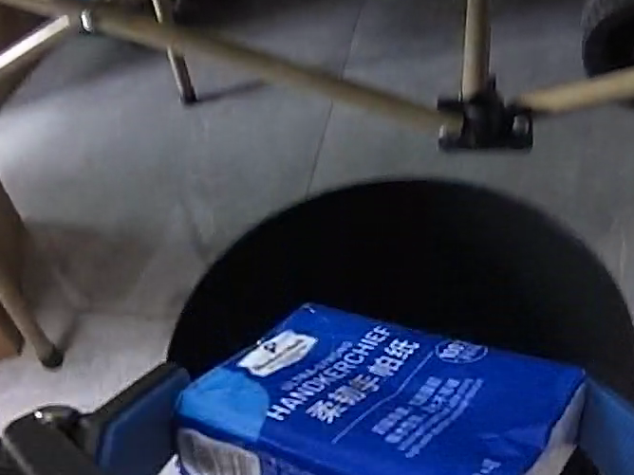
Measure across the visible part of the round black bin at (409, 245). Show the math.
Actual size ≈ 20.7 cm
Edge pixels: (207, 273), (620, 292)
Apparent size = √((620 - 207)² + (292 - 273)²) = 413 px
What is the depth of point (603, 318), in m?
0.34
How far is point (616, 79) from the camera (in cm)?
33.9
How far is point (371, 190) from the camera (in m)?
0.39
